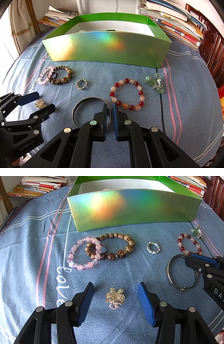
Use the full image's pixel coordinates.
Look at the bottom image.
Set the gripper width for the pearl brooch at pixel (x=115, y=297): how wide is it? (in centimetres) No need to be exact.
2 cm
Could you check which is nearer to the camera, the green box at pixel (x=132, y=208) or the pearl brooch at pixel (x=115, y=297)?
The pearl brooch
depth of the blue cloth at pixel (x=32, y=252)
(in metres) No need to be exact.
0.15 m
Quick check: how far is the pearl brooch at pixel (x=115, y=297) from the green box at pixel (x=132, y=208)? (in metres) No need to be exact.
0.14 m
